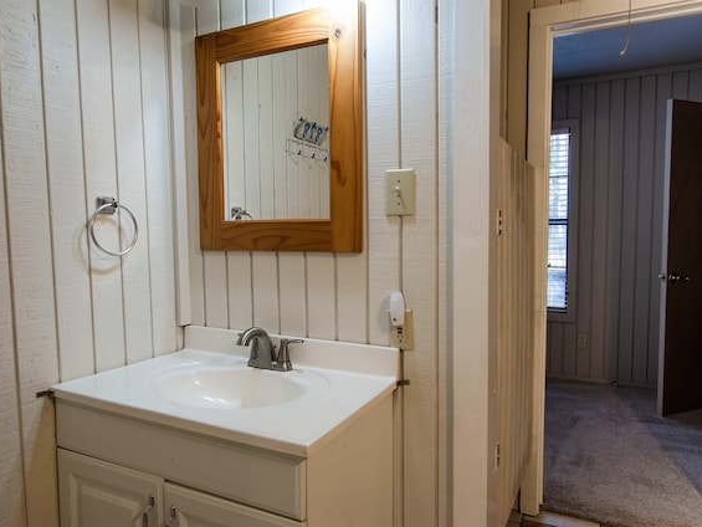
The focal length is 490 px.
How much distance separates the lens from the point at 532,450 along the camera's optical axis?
2104 millimetres

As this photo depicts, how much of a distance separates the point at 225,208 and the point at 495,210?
2.89 feet

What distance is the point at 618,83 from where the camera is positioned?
366 centimetres

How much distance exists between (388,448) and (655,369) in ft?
10.4

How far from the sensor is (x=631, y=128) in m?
3.63

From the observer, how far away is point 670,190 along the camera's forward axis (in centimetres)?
299

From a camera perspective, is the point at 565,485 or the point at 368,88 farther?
the point at 565,485

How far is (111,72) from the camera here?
4.89 ft

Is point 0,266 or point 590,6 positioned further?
point 590,6

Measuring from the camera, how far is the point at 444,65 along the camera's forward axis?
52.1 inches

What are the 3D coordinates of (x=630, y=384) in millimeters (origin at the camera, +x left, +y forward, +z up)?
(-2159, 3726, -935)

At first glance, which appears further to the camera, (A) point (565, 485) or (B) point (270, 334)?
(A) point (565, 485)

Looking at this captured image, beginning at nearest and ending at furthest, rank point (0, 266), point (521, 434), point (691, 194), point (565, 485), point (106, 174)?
1. point (0, 266)
2. point (106, 174)
3. point (521, 434)
4. point (565, 485)
5. point (691, 194)

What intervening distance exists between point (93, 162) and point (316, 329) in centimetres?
83

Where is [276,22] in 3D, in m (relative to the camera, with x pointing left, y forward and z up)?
(0.23, 1.51, 0.74)

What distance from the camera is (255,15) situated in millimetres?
1561

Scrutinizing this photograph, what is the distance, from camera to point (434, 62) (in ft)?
4.36

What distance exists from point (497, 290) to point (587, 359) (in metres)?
2.96

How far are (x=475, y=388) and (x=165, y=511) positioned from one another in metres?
0.84

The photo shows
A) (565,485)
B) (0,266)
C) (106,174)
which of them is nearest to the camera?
(0,266)

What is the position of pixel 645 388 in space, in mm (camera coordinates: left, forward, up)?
(-2237, 3664, -948)

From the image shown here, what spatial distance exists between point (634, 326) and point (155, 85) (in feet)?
12.0

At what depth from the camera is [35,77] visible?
1310 millimetres
